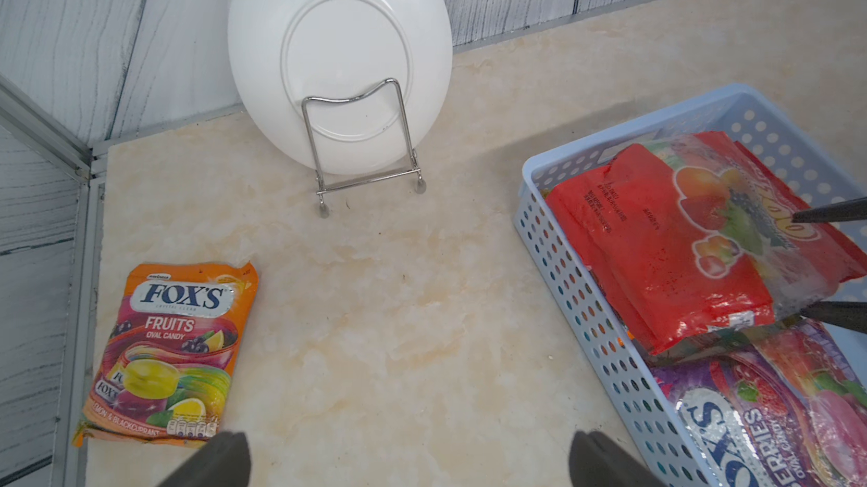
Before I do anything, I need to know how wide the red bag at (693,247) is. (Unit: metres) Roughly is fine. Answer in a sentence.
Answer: Edge to edge, the red bag at (693,247) spans 0.15 metres.
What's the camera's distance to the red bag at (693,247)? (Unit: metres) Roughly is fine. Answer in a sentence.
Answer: The distance between the lens and the red bag at (693,247) is 0.23 metres.
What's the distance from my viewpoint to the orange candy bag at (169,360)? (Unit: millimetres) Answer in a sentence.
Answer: From the viewpoint of this photo, the orange candy bag at (169,360) is 310 millimetres away.
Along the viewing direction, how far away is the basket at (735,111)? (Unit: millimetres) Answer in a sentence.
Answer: From the viewpoint of this photo, the basket at (735,111) is 344 millimetres away.
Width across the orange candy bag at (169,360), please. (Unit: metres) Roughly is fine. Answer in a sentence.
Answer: The width across the orange candy bag at (169,360) works out to 0.12 metres.
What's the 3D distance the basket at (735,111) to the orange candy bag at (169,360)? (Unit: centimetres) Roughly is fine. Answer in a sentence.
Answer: A string stretched from the basket at (735,111) to the orange candy bag at (169,360) would measure 58 centimetres.
